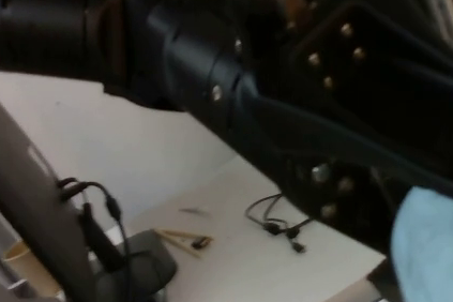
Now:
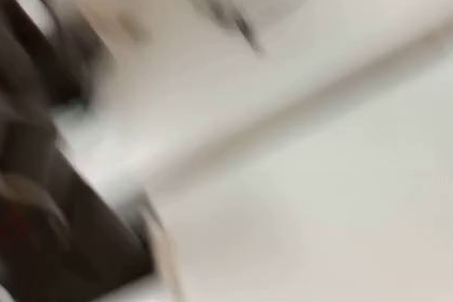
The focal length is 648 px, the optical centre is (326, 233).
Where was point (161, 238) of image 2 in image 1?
out of view
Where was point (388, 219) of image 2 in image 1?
out of view
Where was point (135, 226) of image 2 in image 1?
out of view
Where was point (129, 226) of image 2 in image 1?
out of view
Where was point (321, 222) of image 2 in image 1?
out of view
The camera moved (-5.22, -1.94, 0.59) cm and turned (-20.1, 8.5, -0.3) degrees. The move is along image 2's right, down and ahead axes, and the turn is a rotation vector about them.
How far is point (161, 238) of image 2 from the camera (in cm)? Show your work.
Same point in image 1: out of view, so can't triangulate
Depth ≈ 56.4 cm
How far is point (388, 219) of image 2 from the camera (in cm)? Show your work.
Same point in image 1: out of view, so can't triangulate
Depth ≈ 51.3 cm
